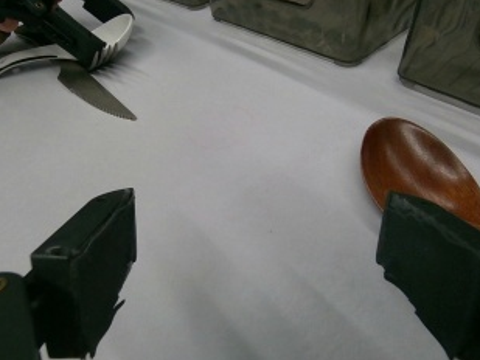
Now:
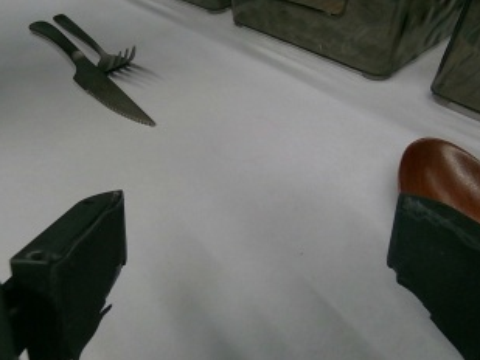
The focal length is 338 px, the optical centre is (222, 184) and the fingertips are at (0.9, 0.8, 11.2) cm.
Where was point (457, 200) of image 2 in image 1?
[417, 175]
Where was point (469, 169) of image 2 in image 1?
[427, 145]
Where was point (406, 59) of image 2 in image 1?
[375, 46]
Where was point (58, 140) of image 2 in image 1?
[43, 137]
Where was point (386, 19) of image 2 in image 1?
[352, 8]
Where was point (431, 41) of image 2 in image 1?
[399, 27]
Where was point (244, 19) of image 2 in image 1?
[222, 14]
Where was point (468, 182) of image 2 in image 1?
[426, 157]
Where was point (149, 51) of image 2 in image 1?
[132, 49]
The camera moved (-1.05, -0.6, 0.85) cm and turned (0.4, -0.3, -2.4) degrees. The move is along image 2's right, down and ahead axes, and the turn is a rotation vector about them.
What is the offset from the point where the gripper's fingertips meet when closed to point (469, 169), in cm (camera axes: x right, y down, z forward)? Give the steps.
In image 1: (427, 145)
Lens distortion: small
Without the rotation = (427, 145) rotated by (-0.4, 0.3, 2.4) degrees = (431, 156)
Parallax in x = 431 − 469 = -38 px
Pixels from centre = 431 − 222 = 209 px
Depth = (focal length × move right − pixels from centre × move ahead) ÷ parallax = (338 × (-1.05) − 209 × 0.85) ÷ (-38) = (-354.9 − 177.65) ÷ (-38) = -532.55 ÷ (-38) = 14.0 cm
Right of the camera = (x − centre x) × depth ÷ focal length = (469 − 222) × 14.0 ÷ 338 = 10.2 cm
Down from the camera = (y − centre y) × depth ÷ focal length = (169 − 184) × 14.0 ÷ 338 = -0.6 cm
From the fingertips = (right, down, depth) − fingertips = (10.2, -0.6, 14.0) − (0.9, 0.8, 11.2) = (9.3, -1.4, 2.8) cm
If I closed now, would that point be between the fingertips? no
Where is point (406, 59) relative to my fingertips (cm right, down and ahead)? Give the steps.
In image 1: (375, 46)
Lens distortion: small
Without the rotation = (375, 46) rotated by (-0.4, 0.3, 2.4) degrees = (382, 55)
Parallax in x = 382 − 406 = -24 px
Pixels from centre = 382 − 222 = 160 px
Depth = (focal length × move right − pixels from centre × move ahead) ÷ parallax = (338 × (-1.05) − 160 × 0.85) ÷ (-24) = (-354.9 − 136) ÷ (-24) = -490.9 ÷ (-24) = 20.5 cm
Right of the camera = (x − centre x) × depth ÷ focal length = (406 − 222) × 20.5 ÷ 338 = 11.2 cm
Down from the camera = (y − centre y) × depth ÷ focal length = (59 − 184) × 20.5 ÷ 338 = -7.6 cm
From the fingertips = (right, down, depth) − fingertips = (11.2, -7.6, 20.5) − (0.9, 0.8, 11.2) = (10.3, -8.4, 9.3) cm
If I closed now, would that point be between the fingertips? no
